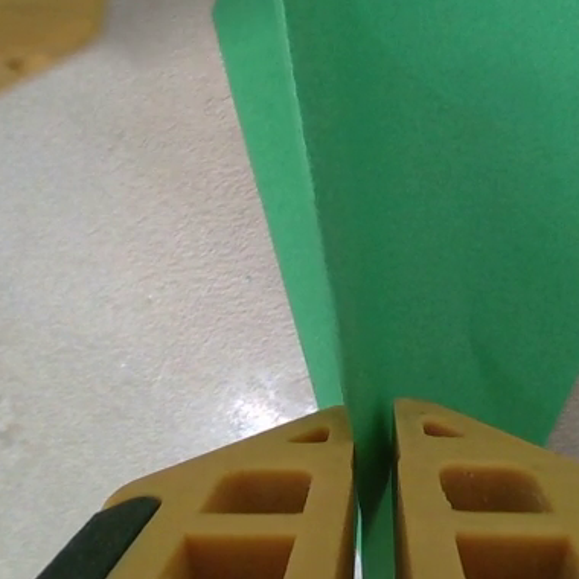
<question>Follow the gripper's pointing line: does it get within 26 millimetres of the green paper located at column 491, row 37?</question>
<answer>no</answer>
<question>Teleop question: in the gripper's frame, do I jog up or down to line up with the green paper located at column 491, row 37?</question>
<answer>up</answer>
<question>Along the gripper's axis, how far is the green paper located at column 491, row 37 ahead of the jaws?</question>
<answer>0.039 metres</answer>
